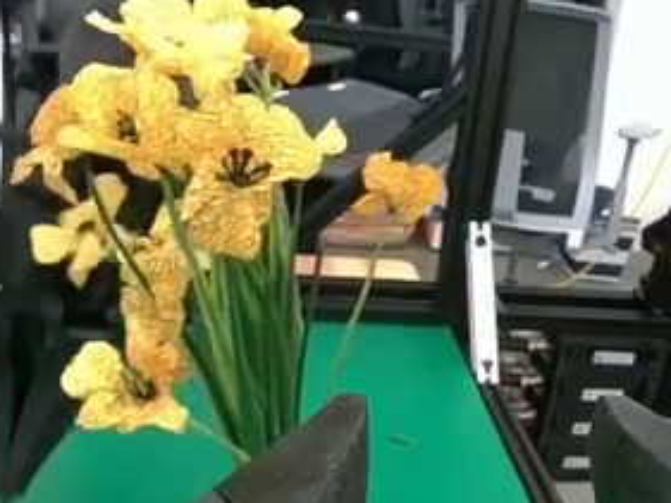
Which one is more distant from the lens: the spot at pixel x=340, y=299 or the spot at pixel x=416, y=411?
The spot at pixel x=340, y=299.

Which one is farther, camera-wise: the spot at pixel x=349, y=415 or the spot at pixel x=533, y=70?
The spot at pixel x=533, y=70.

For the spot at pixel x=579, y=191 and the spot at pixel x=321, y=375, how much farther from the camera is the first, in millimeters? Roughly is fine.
~1350 millimetres.

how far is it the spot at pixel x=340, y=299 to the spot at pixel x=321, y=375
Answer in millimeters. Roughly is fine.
~129 millimetres.

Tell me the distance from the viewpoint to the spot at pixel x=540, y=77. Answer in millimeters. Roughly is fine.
~1895 millimetres.

